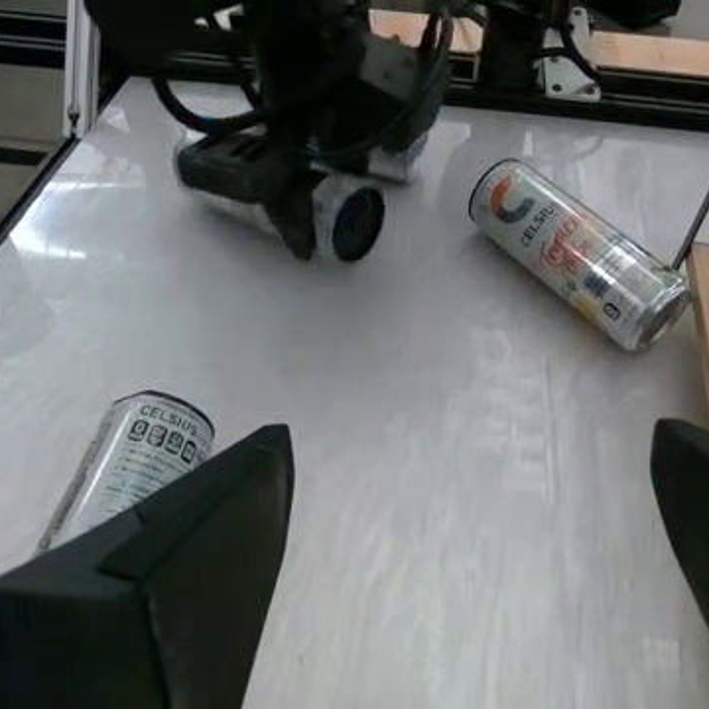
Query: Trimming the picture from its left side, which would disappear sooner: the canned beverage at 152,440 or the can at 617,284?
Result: the canned beverage
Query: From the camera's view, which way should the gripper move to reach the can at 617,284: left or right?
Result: right
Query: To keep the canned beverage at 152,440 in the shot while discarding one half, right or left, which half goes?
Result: right
